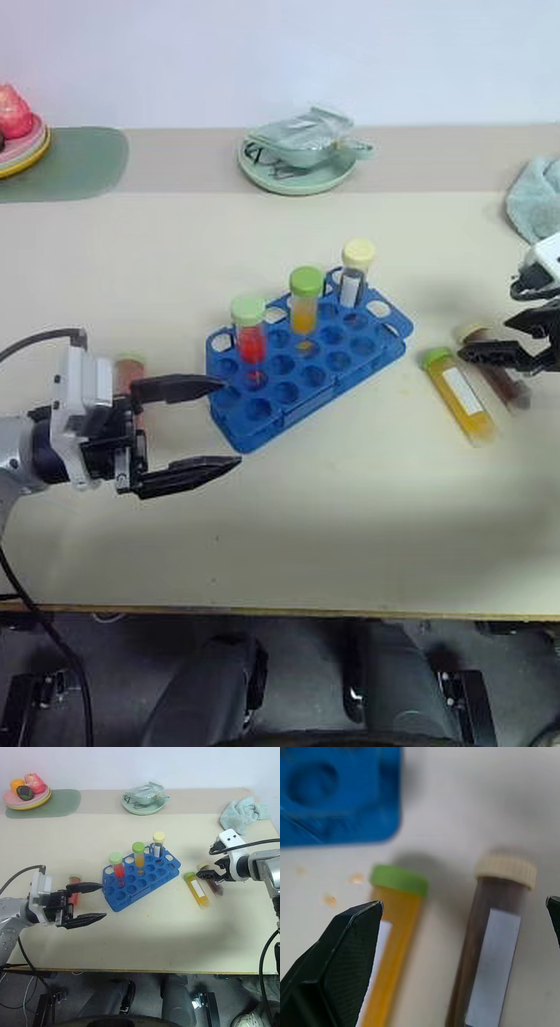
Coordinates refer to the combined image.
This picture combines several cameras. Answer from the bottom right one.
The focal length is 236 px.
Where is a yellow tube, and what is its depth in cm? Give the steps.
Pixel: (388, 949)
Edges: (391, 1007), (400, 868)
Apparent size = √((400 − 391)² + (1007 − 868)²) = 139 px
Real size ≈ 7.6 cm
Distance from the camera = focal length × real size / apparent size = 236 × 7.6 / 139 = 12.9 cm
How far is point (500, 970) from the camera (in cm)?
11.2
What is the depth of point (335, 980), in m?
0.061
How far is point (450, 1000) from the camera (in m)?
0.131
